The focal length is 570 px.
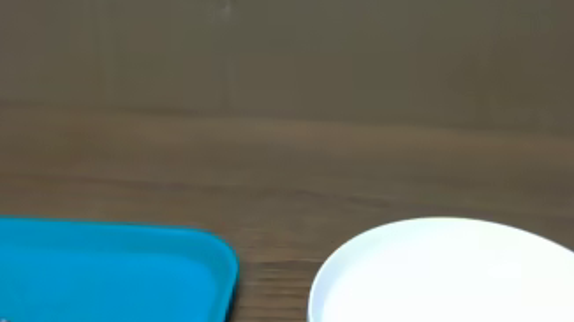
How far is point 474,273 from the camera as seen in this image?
380 millimetres

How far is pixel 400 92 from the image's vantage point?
1.975 feet

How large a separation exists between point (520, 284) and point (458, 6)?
0.297 metres

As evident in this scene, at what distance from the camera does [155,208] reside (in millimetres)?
473

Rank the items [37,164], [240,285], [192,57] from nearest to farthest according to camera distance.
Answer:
1. [240,285]
2. [37,164]
3. [192,57]

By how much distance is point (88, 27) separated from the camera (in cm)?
62.8

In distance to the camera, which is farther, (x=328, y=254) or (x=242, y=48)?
(x=242, y=48)

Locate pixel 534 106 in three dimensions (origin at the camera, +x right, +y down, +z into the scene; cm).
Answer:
(25.5, -5.7, 58.5)

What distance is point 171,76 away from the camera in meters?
0.637

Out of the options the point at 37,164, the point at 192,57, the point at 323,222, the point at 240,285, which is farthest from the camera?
the point at 192,57

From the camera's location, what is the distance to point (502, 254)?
0.385 metres

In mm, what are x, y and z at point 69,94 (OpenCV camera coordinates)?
(-255, -79, 669)

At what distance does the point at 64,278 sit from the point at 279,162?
22.4cm

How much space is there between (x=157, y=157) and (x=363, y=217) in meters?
0.215

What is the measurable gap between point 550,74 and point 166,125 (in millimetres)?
401

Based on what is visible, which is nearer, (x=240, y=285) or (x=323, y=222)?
(x=240, y=285)

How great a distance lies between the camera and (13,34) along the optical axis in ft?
2.122

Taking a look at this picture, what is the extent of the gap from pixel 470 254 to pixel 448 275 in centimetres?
2.4

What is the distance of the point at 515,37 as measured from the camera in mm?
558

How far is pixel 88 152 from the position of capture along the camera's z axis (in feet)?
1.860

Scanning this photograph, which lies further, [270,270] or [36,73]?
[36,73]

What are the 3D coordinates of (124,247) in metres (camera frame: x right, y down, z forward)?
(-0.117, 0.062, 0.414)

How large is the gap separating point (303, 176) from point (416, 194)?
101 mm
